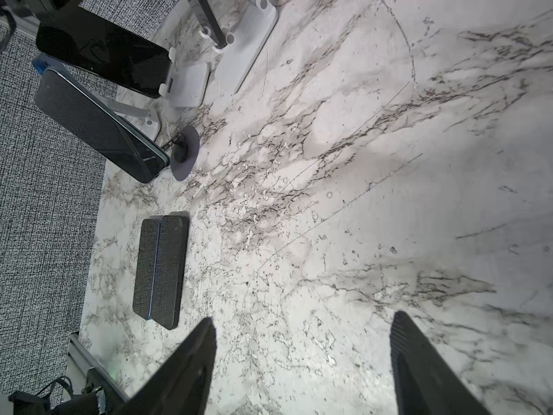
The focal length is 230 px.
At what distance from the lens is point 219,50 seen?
0.262 metres

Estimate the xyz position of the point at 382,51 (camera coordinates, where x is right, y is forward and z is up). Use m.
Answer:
(0.088, 0.184, 0.122)

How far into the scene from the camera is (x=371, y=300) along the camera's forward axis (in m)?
0.168

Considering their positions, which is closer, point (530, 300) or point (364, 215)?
point (530, 300)

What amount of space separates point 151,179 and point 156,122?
0.157 metres

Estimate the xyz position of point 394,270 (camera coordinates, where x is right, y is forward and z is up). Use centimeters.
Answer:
(8.3, 16.0, -4.1)

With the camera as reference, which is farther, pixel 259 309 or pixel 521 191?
pixel 259 309

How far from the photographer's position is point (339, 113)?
0.204 meters

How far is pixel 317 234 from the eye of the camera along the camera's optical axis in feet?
0.669

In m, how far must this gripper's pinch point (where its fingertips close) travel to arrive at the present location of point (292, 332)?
0.126

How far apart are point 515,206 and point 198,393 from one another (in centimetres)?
17.7

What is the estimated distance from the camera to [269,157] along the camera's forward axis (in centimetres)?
25.5

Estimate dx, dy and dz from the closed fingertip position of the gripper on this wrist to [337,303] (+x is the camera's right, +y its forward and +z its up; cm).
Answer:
(4.5, 8.9, -2.4)

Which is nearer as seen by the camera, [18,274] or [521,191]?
[521,191]

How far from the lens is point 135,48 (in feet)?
1.101

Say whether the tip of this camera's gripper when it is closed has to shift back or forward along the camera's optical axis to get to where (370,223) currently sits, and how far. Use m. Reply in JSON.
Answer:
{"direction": "forward", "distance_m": 0.079}

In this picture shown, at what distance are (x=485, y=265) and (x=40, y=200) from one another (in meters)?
0.889

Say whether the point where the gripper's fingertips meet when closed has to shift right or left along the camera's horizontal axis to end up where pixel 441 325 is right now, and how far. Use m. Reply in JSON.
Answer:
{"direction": "right", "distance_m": 0.098}

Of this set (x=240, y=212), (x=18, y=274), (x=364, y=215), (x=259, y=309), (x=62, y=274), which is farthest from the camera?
(x=62, y=274)

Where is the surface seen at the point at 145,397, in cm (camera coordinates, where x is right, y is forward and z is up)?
(-3.5, 6.6, -4.8)

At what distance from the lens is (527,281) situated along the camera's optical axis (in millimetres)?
118

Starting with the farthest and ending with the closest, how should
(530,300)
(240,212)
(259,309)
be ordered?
(240,212), (259,309), (530,300)

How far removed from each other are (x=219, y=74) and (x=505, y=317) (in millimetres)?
376

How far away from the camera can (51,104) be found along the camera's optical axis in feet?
0.934

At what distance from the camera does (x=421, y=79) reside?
0.162 meters

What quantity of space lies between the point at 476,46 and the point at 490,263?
0.426ft

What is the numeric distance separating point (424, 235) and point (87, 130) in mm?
386
